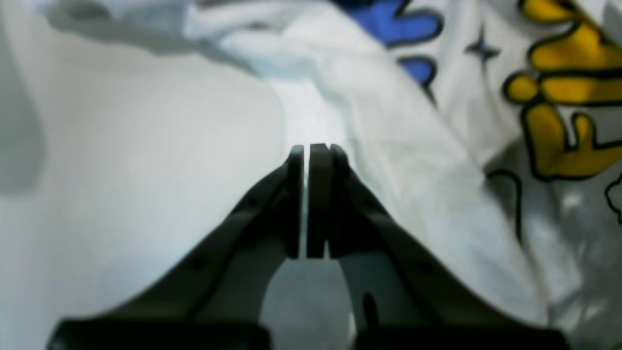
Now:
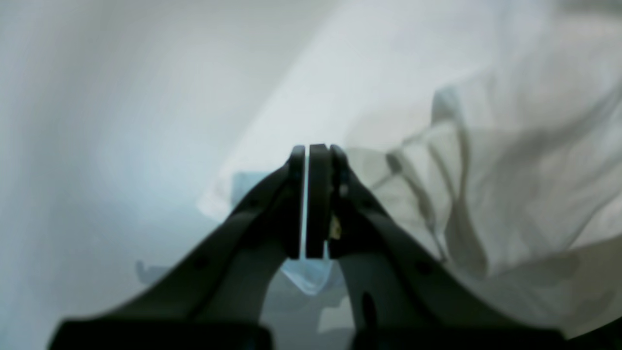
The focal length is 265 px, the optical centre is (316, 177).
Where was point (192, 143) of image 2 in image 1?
out of view
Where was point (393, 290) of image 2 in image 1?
on the gripper
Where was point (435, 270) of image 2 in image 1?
on the gripper
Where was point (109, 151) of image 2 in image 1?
out of view
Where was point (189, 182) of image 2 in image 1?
out of view
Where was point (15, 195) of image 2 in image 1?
out of view
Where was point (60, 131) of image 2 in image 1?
out of view
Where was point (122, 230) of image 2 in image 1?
out of view
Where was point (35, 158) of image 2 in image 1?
out of view
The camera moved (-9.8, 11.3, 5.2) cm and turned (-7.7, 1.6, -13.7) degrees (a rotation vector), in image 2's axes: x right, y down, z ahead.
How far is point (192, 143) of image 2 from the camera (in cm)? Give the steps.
Match in image 1: out of view, so can't triangulate
Depth ≈ 15.7 cm
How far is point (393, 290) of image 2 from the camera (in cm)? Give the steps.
Match in image 1: it moves with the camera, so can't triangulate
Depth ≈ 6.4 cm
